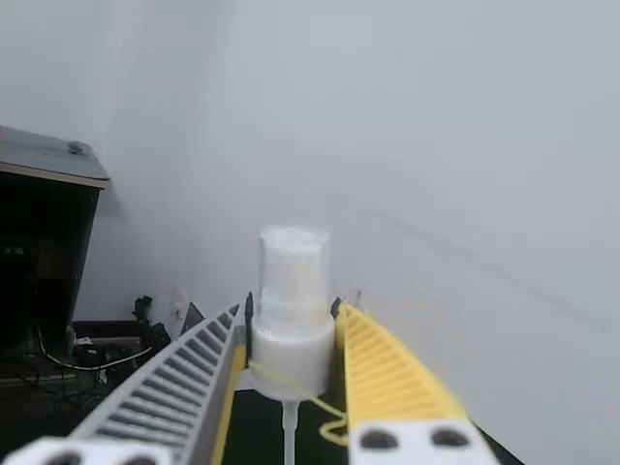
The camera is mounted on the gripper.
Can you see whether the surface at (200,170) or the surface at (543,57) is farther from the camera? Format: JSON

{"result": "surface at (200,170)"}

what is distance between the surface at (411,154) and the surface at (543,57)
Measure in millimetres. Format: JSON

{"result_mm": 190}

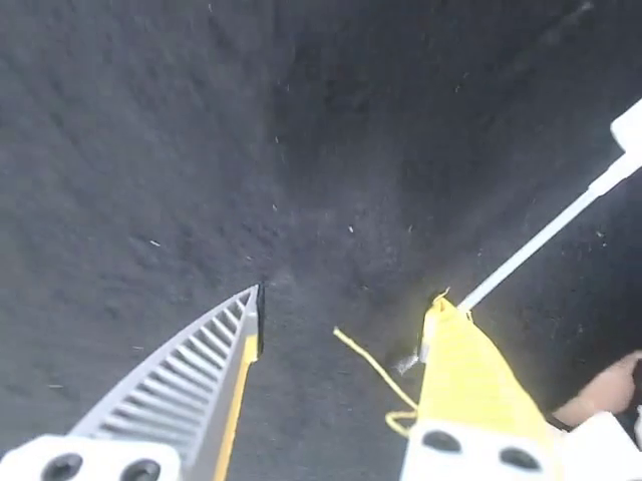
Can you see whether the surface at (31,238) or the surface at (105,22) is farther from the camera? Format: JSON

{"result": "surface at (31,238)"}

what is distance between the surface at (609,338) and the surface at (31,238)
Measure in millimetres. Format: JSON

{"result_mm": 217}

